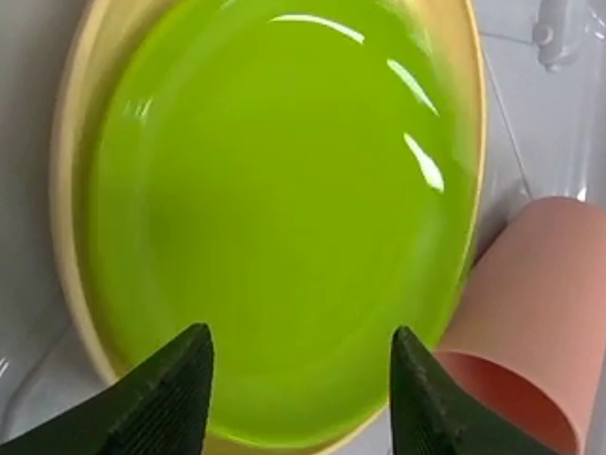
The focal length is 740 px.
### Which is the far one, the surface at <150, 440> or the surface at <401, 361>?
Measured from the camera, the farther of the surface at <150, 440> and the surface at <401, 361> is the surface at <401, 361>.

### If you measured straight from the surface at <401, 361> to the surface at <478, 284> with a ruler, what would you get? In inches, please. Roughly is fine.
A straight line from the surface at <401, 361> to the surface at <478, 284> would be 9 inches long.

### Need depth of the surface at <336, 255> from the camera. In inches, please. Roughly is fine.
The z-distance from the camera to the surface at <336, 255> is 10 inches.

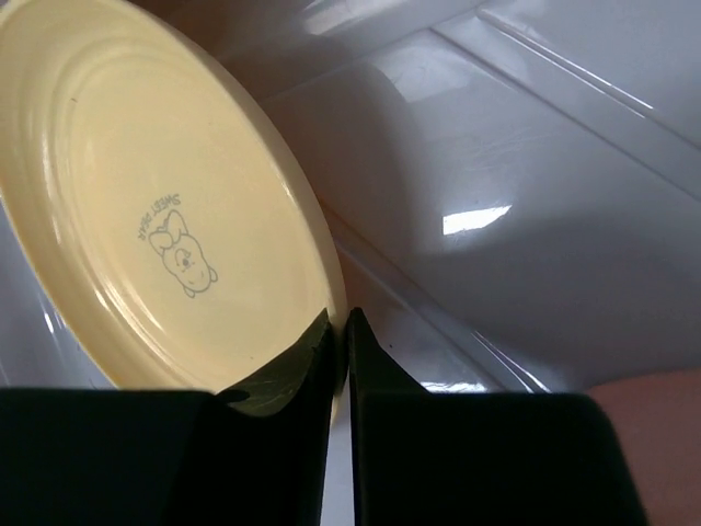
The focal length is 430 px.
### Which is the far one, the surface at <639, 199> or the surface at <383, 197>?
Measured from the camera, the farther of the surface at <639, 199> and the surface at <383, 197> is the surface at <383, 197>.

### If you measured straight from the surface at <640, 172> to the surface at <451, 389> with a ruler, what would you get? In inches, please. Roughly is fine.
A straight line from the surface at <640, 172> to the surface at <451, 389> would be 3 inches long.

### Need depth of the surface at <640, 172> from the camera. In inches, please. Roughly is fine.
The z-distance from the camera to the surface at <640, 172> is 4 inches.

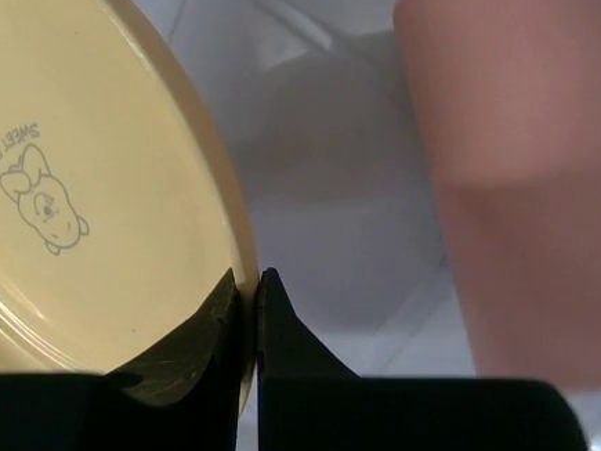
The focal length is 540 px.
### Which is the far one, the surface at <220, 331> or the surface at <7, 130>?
Measured from the camera, the farther of the surface at <220, 331> and the surface at <7, 130> is the surface at <7, 130>.

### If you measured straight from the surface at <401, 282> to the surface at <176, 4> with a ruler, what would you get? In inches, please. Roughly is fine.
A straight line from the surface at <401, 282> to the surface at <176, 4> would be 8 inches long.

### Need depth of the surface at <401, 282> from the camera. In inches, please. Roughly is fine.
The z-distance from the camera to the surface at <401, 282> is 10 inches.

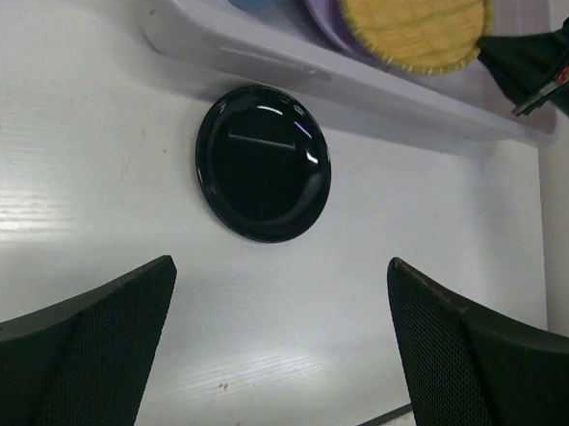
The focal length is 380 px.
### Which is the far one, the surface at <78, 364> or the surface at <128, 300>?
Measured from the camera, the farther of the surface at <78, 364> and the surface at <128, 300> is the surface at <128, 300>.

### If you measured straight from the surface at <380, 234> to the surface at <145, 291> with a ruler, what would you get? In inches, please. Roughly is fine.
A straight line from the surface at <380, 234> to the surface at <145, 291> would be 15 inches long.

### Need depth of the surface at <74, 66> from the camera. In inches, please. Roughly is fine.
The z-distance from the camera to the surface at <74, 66> is 11 inches.

